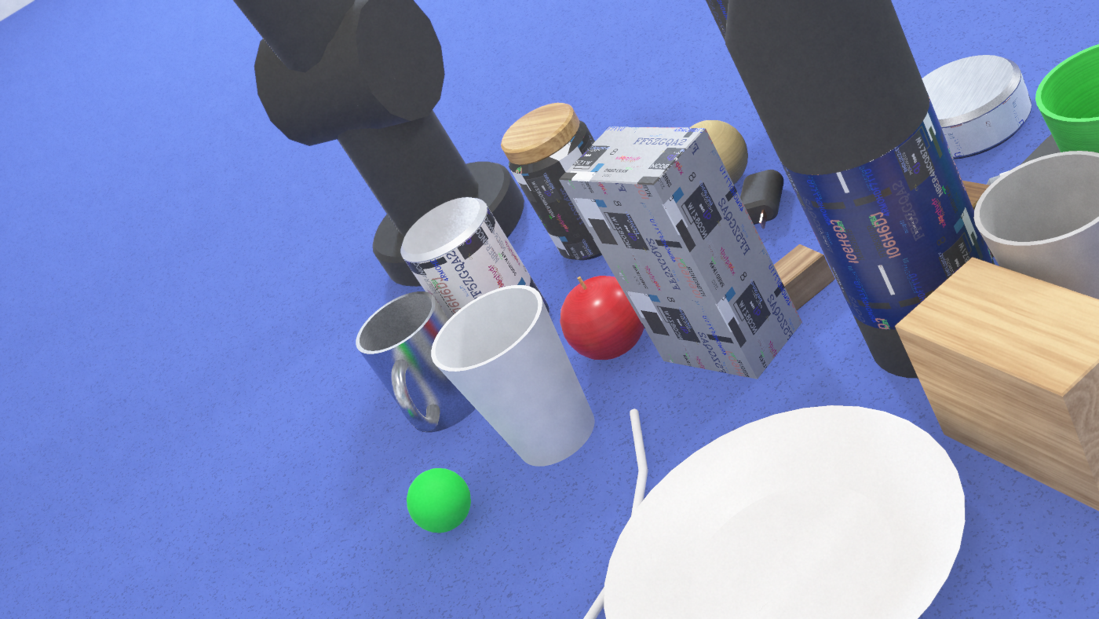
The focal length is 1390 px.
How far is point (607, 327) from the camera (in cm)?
96.1
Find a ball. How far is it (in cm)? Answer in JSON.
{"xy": [438, 500], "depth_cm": 90.6}
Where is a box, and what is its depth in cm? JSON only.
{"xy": [683, 247], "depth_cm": 84.6}
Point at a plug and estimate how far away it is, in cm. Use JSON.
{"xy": [762, 195], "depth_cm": 103.1}
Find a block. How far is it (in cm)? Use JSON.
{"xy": [804, 274], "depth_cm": 92.9}
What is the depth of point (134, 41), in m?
2.47
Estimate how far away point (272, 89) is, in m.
1.15
